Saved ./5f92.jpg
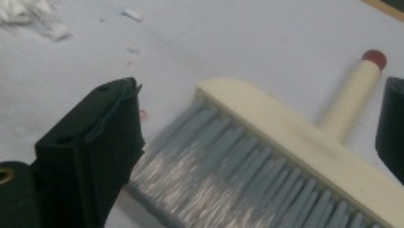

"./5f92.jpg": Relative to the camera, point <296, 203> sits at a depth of 0.176 meters.
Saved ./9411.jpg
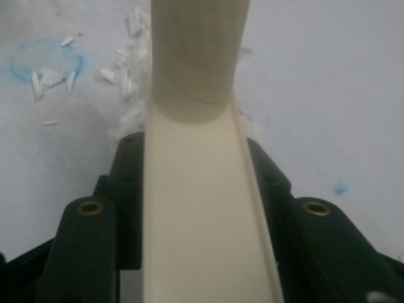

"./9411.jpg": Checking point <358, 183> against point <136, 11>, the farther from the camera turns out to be point <136, 11>.
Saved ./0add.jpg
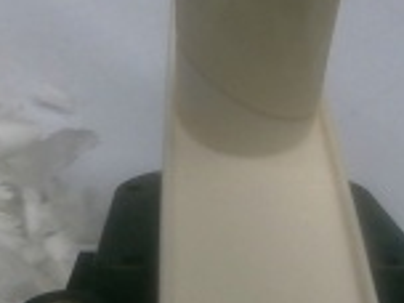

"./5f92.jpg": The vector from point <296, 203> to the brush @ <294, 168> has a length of 0.021 meters.
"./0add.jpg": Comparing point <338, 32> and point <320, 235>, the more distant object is point <338, 32>.
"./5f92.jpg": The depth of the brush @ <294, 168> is 0.190 meters.
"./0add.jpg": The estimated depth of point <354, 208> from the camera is 0.094 meters.
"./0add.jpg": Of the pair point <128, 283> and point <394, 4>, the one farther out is point <394, 4>.
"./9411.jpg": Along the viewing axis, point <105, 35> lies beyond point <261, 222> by 0.155 meters.
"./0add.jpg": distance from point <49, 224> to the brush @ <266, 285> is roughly 0.105 meters
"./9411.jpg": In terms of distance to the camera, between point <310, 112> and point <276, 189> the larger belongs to point <310, 112>.
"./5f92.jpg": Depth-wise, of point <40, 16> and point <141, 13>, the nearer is point <40, 16>.
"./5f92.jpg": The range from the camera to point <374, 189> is 0.184 meters.
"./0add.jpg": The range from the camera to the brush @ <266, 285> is 0.078 meters.
